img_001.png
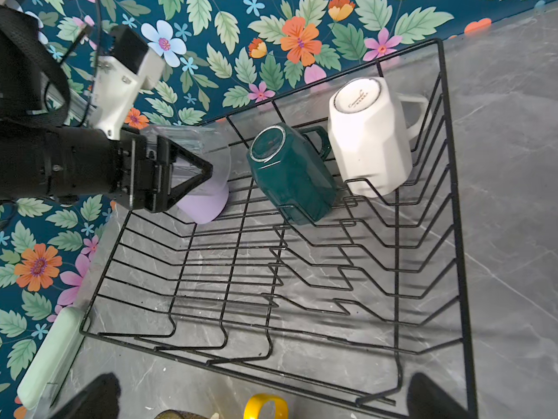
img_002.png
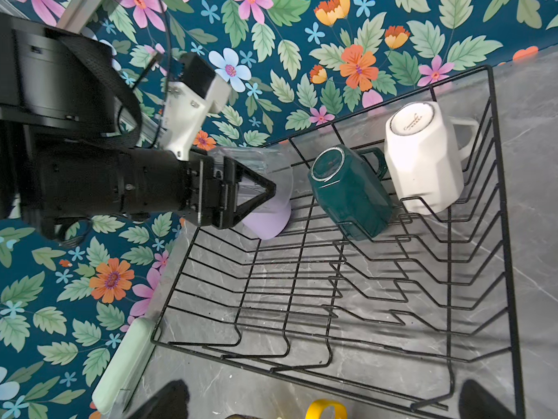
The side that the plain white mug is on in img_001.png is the right.
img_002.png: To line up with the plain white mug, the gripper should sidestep right.
